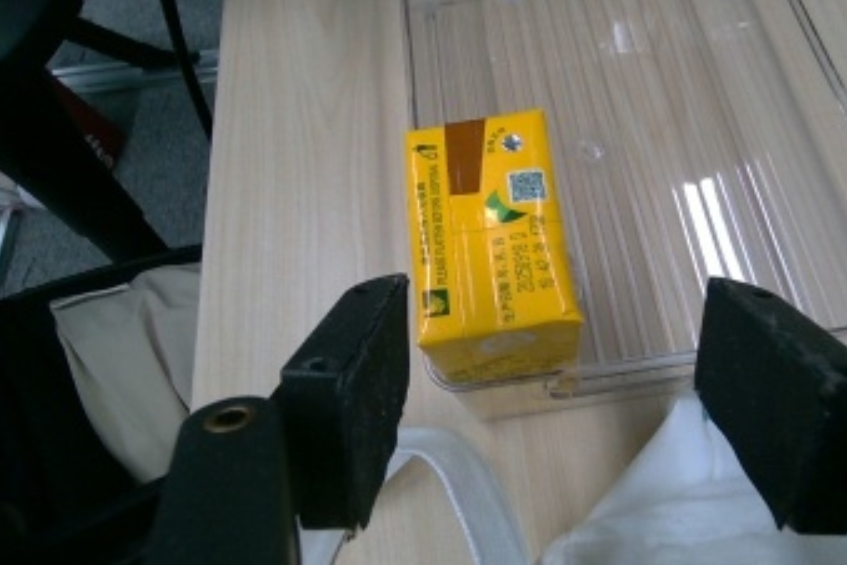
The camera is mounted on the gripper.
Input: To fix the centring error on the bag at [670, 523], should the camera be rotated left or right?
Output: right
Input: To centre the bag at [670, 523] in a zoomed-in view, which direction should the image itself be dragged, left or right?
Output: left
